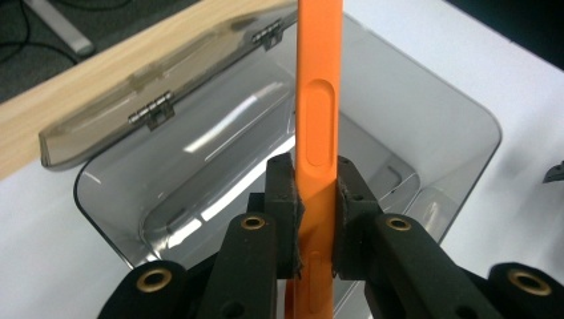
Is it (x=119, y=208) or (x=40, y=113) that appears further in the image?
(x=40, y=113)

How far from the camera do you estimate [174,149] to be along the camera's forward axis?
0.27 m

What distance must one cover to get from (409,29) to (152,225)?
0.39 m

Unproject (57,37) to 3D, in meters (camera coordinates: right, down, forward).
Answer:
(-0.974, -0.530, 1.244)

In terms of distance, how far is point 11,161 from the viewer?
0.25 m

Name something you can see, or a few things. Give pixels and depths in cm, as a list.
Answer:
- hinged lid [166, 100]: 17.7 cm
- phone case [318, 120]: 8.6 cm

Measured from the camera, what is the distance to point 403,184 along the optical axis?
28.3cm

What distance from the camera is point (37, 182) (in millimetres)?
244

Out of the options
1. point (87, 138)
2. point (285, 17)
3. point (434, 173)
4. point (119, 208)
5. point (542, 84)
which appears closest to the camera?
point (285, 17)

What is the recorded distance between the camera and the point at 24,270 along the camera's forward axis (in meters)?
0.22

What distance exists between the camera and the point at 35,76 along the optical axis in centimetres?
115.5

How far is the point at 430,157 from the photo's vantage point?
0.902ft

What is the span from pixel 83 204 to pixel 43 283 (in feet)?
0.40

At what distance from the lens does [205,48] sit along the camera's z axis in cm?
33.5

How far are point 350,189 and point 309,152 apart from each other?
0.054ft

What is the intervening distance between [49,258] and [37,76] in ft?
4.27

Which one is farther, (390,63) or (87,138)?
(87,138)

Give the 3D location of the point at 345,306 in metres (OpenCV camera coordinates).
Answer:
(0.051, 0.118, 0.231)
